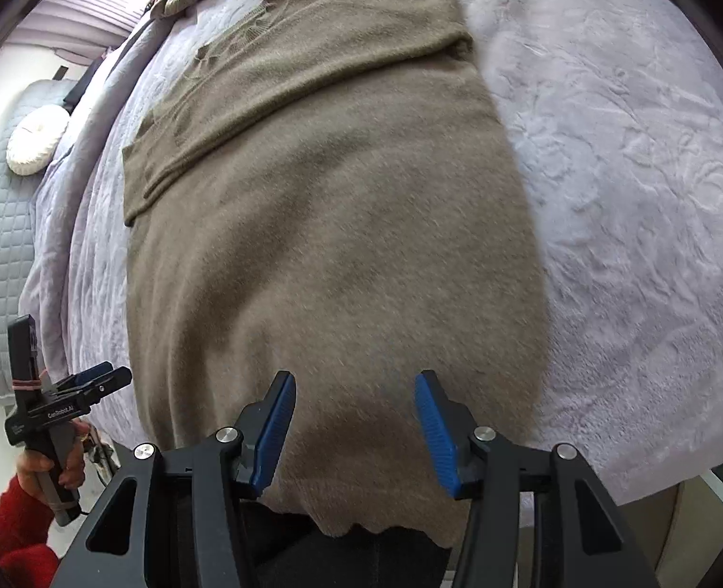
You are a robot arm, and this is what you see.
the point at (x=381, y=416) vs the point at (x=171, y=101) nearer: the point at (x=381, y=416)
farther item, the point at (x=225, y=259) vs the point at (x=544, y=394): the point at (x=225, y=259)
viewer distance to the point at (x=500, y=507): 1.8 in
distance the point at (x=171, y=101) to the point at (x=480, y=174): 15.9 in
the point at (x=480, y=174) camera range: 5.1 in
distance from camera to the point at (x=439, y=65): 5.6 in
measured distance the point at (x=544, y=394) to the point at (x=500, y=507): 3.5 in
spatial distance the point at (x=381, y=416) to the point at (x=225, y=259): 5.8 in
